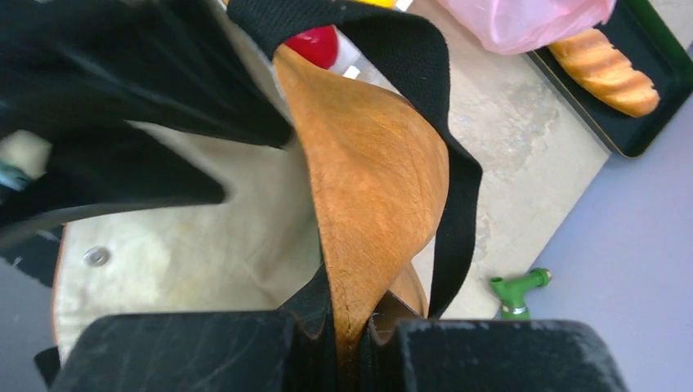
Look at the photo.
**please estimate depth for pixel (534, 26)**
around 14.2 inches

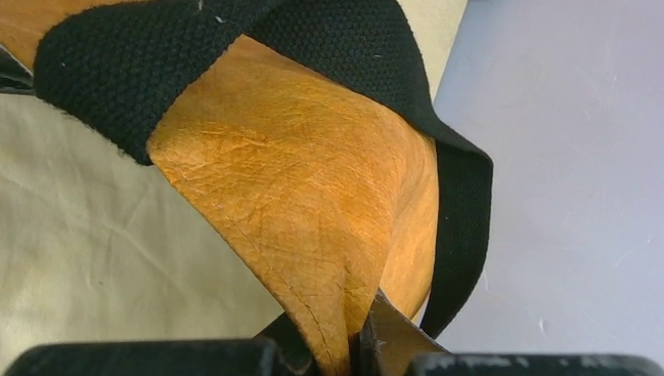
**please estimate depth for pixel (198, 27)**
around 3.7 inches

